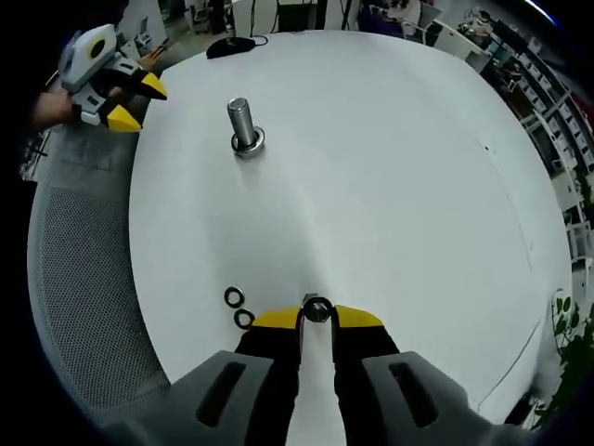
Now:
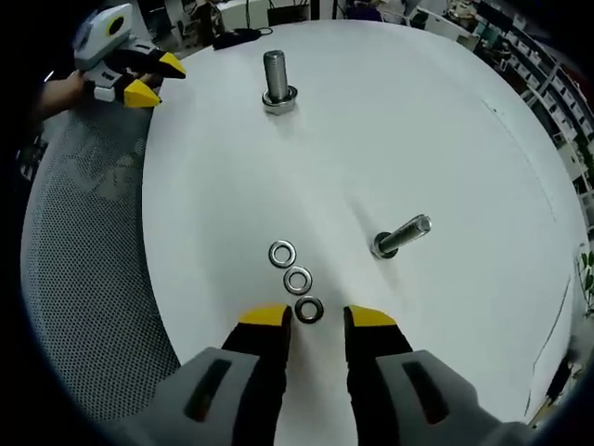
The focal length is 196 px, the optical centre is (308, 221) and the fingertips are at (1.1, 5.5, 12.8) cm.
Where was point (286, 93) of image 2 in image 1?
[252, 140]
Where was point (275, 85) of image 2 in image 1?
[241, 132]
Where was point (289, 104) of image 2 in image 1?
[255, 150]
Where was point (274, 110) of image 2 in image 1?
[241, 154]
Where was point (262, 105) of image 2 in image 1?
[231, 147]
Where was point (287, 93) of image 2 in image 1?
[253, 140]
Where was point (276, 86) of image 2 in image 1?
[242, 133]
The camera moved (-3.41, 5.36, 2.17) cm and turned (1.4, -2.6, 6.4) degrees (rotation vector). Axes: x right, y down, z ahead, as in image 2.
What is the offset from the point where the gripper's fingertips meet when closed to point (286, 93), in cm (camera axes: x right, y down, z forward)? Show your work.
Same point in image 1: (252, 140)
Lens distortion: too large to triangulate
Depth by eye ≈ 16.3 cm
Right of the camera ≈ -2.1 cm
Down from the camera ≈ -12.6 cm
From the fingertips = (right, down, depth) - fingertips = (-2.1, -12.6, 16.3) - (1.1, 5.5, 12.8) = (-3.2, -18.1, 3.5) cm
If I closed now, would that point be between the fingertips? no
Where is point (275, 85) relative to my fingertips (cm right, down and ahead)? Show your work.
Same point in image 1: (241, 132)
Lens distortion: too large to triangulate
Depth by eye ≈ 15.0 cm
Right of the camera ≈ -3.1 cm
Down from the camera ≈ -12.7 cm
From the fingertips = (right, down, depth) - fingertips = (-3.1, -12.7, 15.0) - (1.1, 5.5, 12.8) = (-4.2, -18.2, 2.2) cm
If I closed now, would that point be between the fingertips? no
